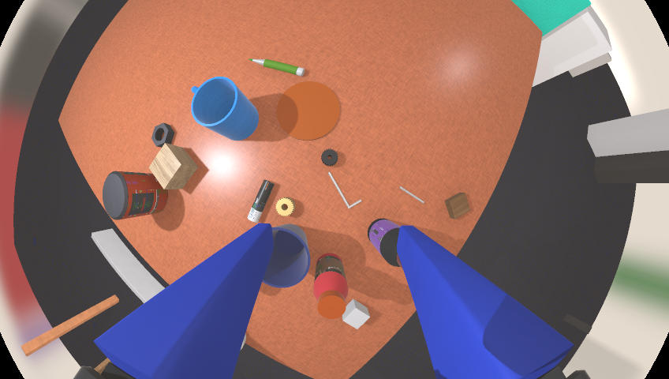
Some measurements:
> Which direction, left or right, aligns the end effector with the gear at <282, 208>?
left
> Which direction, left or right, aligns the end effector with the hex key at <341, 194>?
right
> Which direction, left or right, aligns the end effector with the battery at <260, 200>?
left
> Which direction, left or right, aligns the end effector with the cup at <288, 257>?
left
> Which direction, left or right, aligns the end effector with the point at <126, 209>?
left
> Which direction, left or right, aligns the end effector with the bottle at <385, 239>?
right
